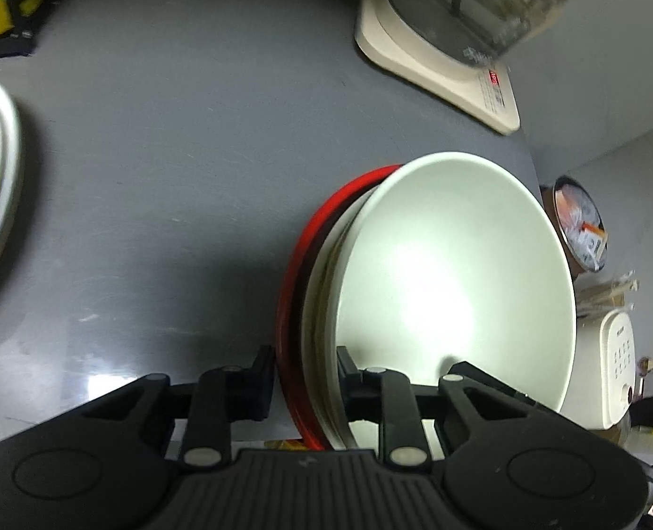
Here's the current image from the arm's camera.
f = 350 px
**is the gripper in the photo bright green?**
No, the gripper is black.

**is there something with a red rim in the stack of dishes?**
Yes, a dish with a red rim sits behind the pale ones.

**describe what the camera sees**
A black two-jawed gripper is over a stack of pale and red dishes on a grey surface, with a cream-based appliance and some containers nearby.

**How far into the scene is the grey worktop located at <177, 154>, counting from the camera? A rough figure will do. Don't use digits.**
two hundred thirteen millimetres

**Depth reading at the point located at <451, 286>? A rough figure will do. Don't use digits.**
one hundred ninety-eight millimetres

